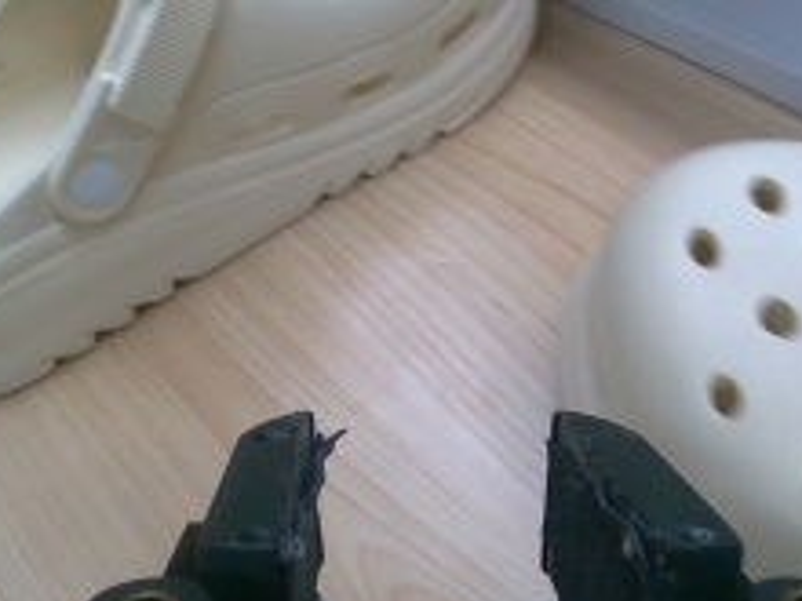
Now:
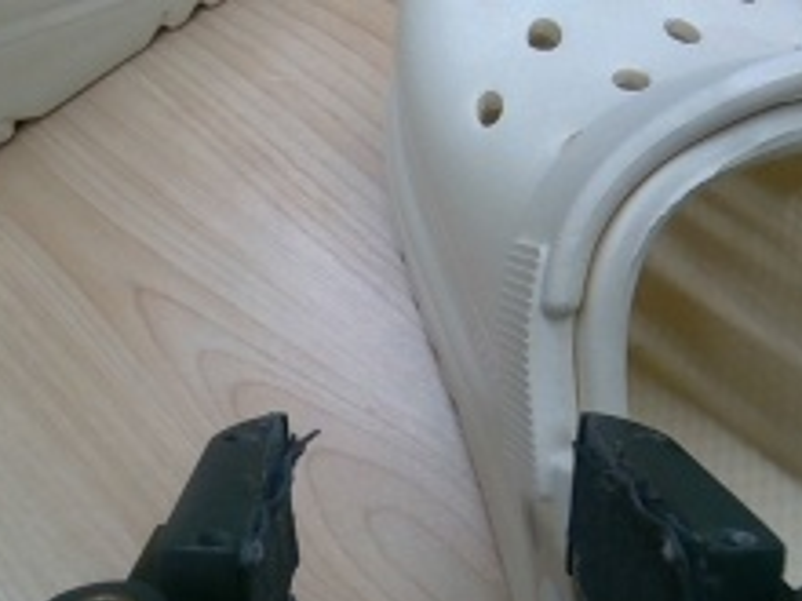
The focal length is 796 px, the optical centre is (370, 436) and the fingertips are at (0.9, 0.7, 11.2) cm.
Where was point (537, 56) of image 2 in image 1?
[775, 343]
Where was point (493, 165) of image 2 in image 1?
[741, 467]
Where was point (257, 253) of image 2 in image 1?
[418, 444]
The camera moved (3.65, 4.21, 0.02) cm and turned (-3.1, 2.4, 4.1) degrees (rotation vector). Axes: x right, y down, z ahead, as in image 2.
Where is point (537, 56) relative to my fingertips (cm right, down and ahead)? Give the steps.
In image 1: (775, 343)
Lens distortion: small
Corrected for the turn = (775, 343) rotated by (3.1, -2.4, -4.1) degrees = (728, 274)
Shift in y = 274 - 56 = 218 px
Pixels from centre = 274 - 436 = -162 px
Depth = (focal length · move down - pixels from centre · move ahead) / shift = (796 · 4.21 - (-162) · 0.02) / 218 = (3351.16 - (-3.24)) / 218 = 3354.4 / 218 = 15.4 cm
Right of the camera = (x - centre x) · depth / focal length = (537 - 370) · 15.4 / 796 = 3.2 cm
Down from the camera = (y - centre y) · depth / focal length = (56 - 436) · 15.4 / 796 = -7.4 cm
From the fingertips = (right, down, depth) - fingertips = (3.2, -7.4, 15.4) - (0.9, 0.7, 11.2) = (2.3, -8.1, 4.2) cm
Between the fingers? no
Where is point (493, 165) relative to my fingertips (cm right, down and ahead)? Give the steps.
In image 1: (741, 467)
Lens distortion: small
Corrected for the turn = (741, 467) rotated by (3.1, -2.4, -4.1) degrees = (701, 399)
Shift in y = 399 - 165 = 234 px
Pixels from centre = 399 - 436 = -37 px
Depth = (focal length · move down - pixels from centre · move ahead) / shift = (796 · 4.21 - (-37) · 0.02) / 234 = (3351.16 - (-0.74)) / 234 = 3351.9 / 234 = 14.3 cm
Right of the camera = (x - centre x) · depth / focal length = (493 - 370) · 14.3 / 796 = 2.2 cm
Down from the camera = (y - centre y) · depth / focal length = (165 - 436) · 14.3 / 796 = -4.9 cm
From the fingertips = (right, down, depth) - fingertips = (2.2, -4.9, 14.3) - (0.9, 0.7, 11.2) = (1.3, -5.6, 3.1) cm
Between the fingers? no
